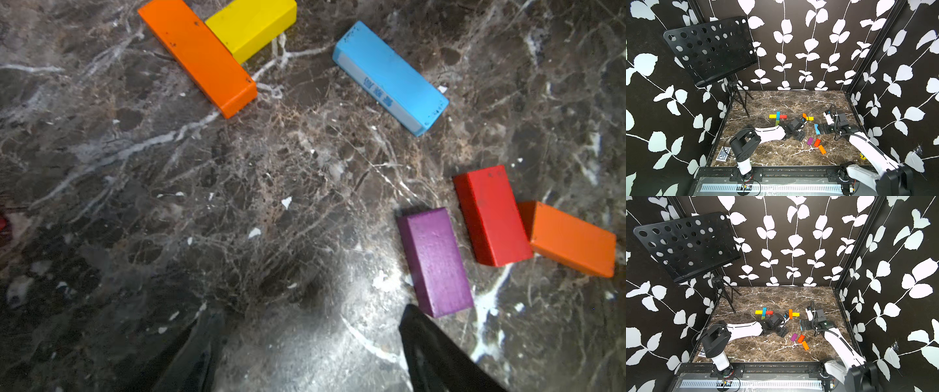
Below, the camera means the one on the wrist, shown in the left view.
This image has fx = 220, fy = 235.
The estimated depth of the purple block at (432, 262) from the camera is 5.5 in.
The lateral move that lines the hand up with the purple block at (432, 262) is 3.1 in to the right.
